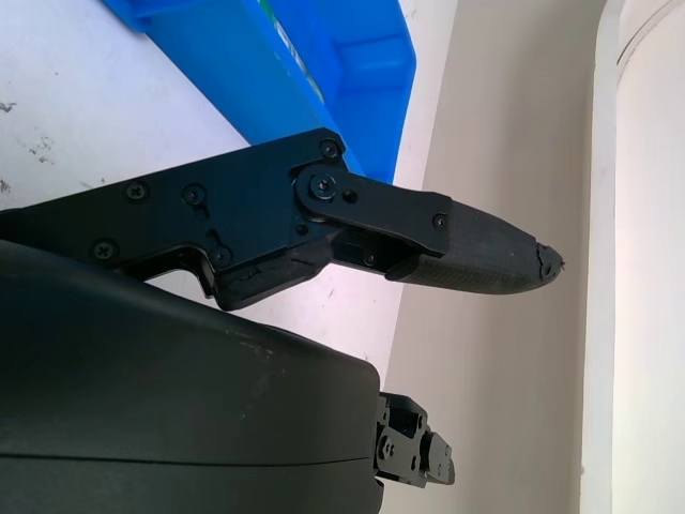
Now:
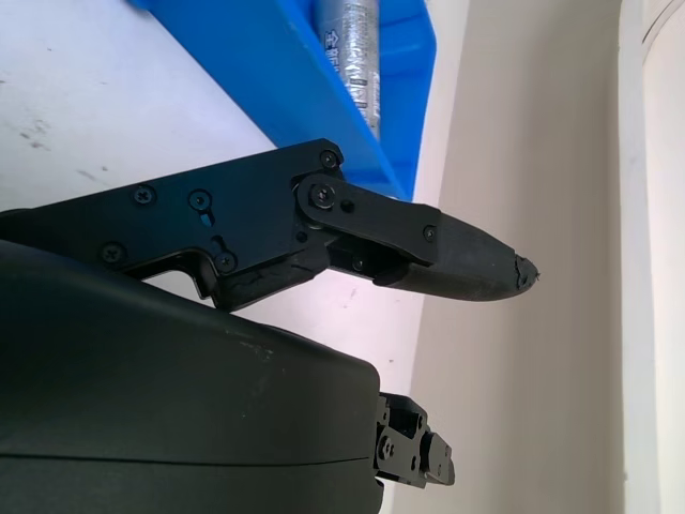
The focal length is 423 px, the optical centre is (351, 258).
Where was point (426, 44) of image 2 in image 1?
[405, 60]
